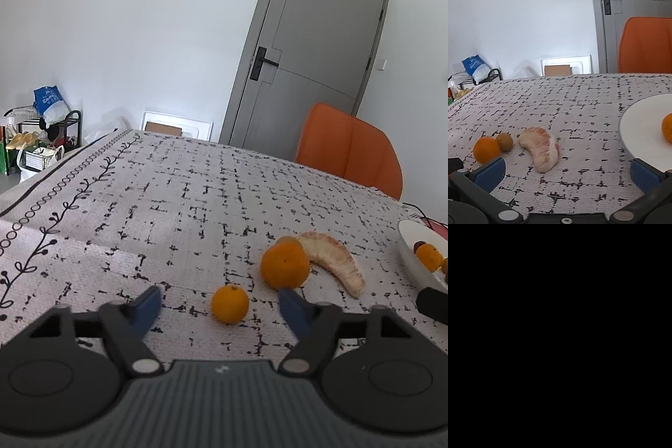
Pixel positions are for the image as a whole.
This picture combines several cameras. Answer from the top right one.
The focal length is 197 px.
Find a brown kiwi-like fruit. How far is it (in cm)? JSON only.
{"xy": [505, 141], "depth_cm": 26.1}
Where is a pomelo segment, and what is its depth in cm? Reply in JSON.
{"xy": [541, 148], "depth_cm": 24.4}
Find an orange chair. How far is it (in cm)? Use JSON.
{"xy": [671, 46], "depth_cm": 68.7}
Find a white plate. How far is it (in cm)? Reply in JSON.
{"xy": [640, 112], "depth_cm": 26.2}
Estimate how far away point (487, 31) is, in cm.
176.6
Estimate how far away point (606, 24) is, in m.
1.517
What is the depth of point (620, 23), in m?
1.488
